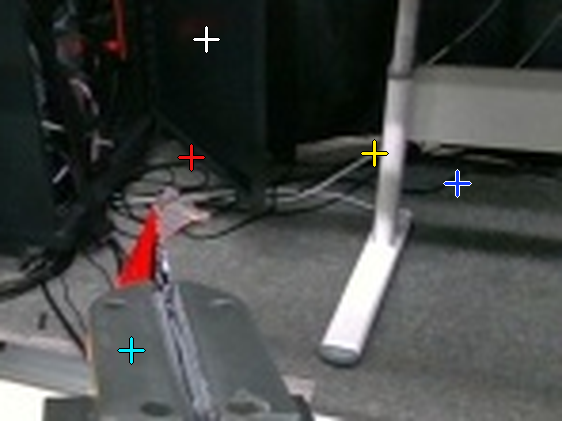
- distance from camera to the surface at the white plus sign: 1.75 m
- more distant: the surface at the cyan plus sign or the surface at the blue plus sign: the surface at the blue plus sign
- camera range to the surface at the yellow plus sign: 2.01 m
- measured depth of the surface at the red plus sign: 2.14 m
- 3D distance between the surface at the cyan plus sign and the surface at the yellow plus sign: 1.94 m
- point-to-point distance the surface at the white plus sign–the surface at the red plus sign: 0.45 m
